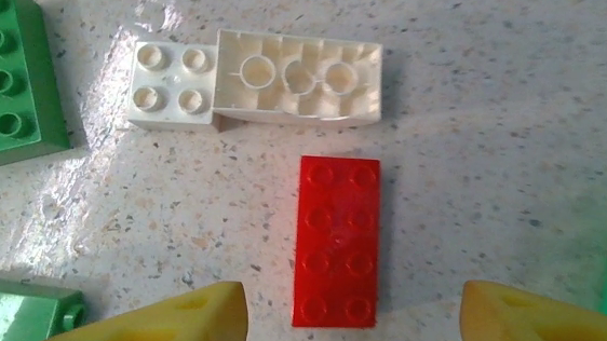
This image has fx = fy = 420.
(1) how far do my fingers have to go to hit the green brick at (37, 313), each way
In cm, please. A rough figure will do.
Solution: 11 cm left, then 4 cm down, then 4 cm forward
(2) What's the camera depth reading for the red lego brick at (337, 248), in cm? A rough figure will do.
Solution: 16 cm
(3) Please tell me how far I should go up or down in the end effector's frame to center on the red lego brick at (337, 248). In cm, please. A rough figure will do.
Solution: 3 cm down
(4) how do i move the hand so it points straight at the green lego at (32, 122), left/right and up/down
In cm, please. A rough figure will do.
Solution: 12 cm left, then 1 cm up
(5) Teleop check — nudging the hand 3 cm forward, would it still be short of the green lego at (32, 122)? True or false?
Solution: True
